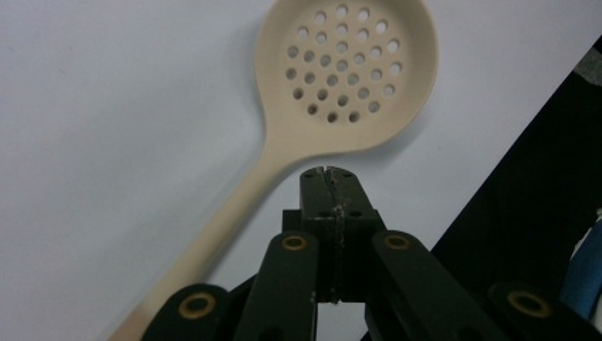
Q1. From the camera, how far is the beige slotted spoon seen at (341, 78)? Answer in centimeters. Roughly is fine. Write 'n/a' for anything that's not in the picture.
A1. 19 cm

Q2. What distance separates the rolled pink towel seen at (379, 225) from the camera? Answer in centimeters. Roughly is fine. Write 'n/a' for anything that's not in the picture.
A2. n/a

Q3. is point (403, 56) closer than 40 cm to the camera
A3. yes

